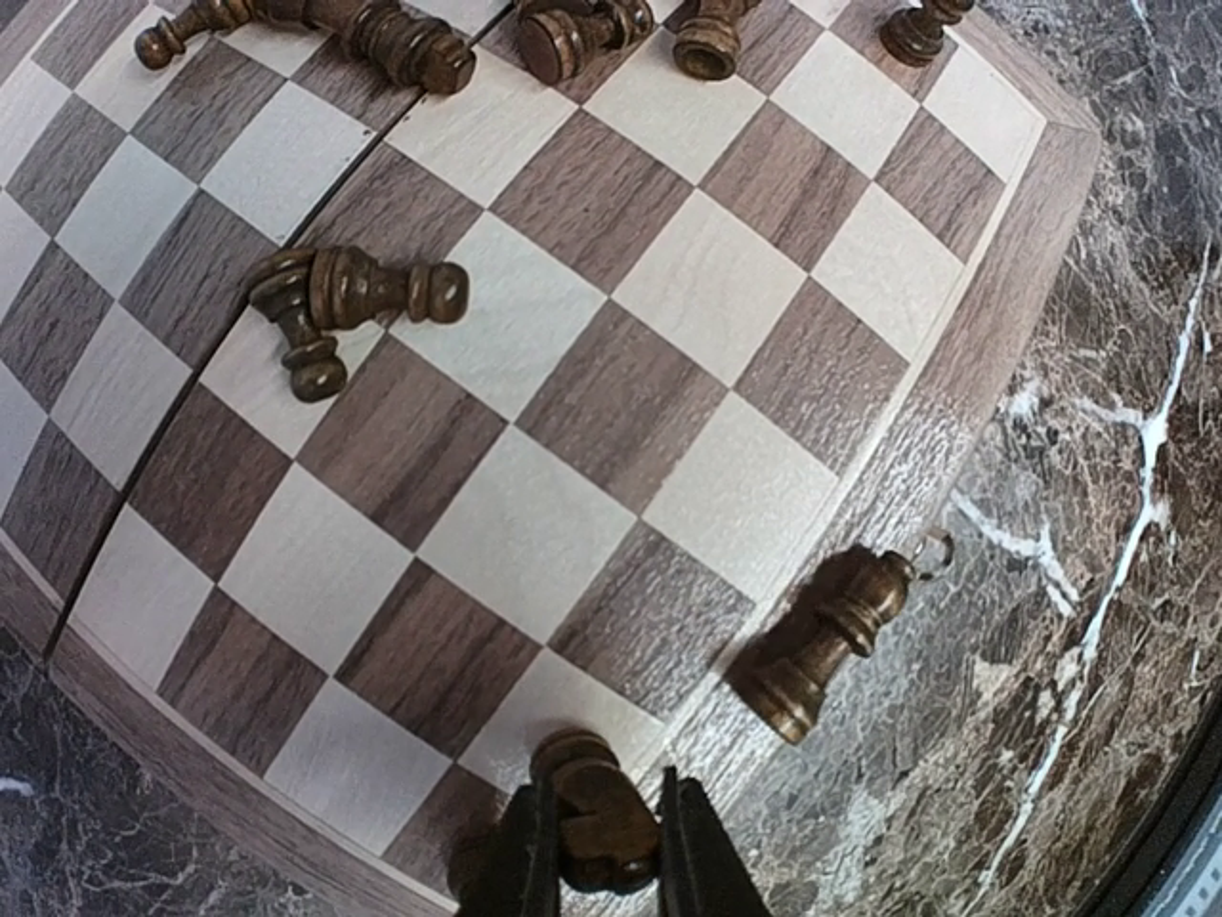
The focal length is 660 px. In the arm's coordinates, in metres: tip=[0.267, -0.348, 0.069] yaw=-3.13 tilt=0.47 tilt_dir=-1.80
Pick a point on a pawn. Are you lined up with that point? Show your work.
Pawn: at (562, 37)
Spot straight below the gripper: (594, 756)
Gap right in the image ≈ -0.005 m
Gap up in the image ≈ 0.136 m
Image right, in the arm's axes = (cos(yaw), sin(yaw)) = (cos(-3.13), sin(-3.13)) = (-1.000, -0.012)
Image up, in the arm's axes = (-sin(yaw), cos(yaw)) = (0.012, -1.000)
Move = gap right * image right + gap up * image up = -0.005 * (-1.000, -0.012) + 0.136 * (0.012, -1.000) = (0.007, -0.136) m
Goal = tip + move = (0.267, -0.348) + (0.007, -0.136) = (0.274, -0.484) m
Length of the move = sqrt(0.007^2 + (-0.136)^2) = 0.136 m
Lined up (within 0.02 m)? 0.136 >= 0.02, so no
